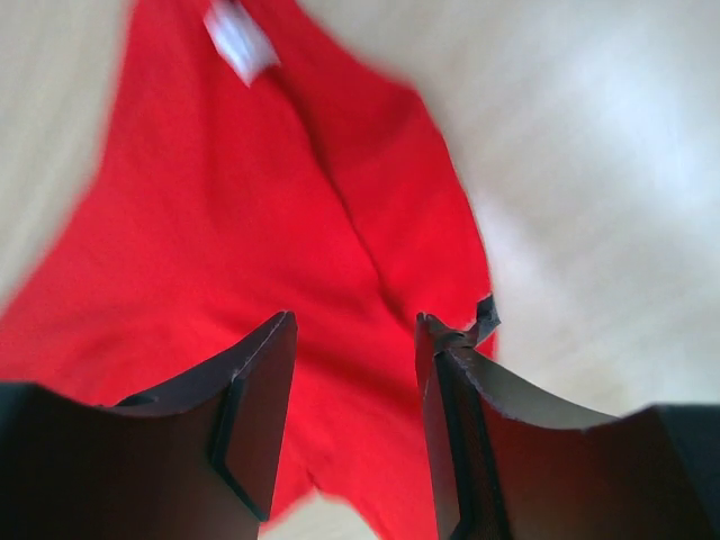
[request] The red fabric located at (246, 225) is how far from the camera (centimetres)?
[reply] Around 27.8 cm
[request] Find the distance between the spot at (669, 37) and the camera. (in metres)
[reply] Around 0.193 m
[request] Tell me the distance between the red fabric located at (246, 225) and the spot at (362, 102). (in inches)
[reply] Around 4.1 in
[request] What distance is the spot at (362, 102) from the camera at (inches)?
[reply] Around 9.2 in
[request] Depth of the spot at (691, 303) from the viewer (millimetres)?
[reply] Around 239 mm
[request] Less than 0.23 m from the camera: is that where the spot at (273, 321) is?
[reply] Yes
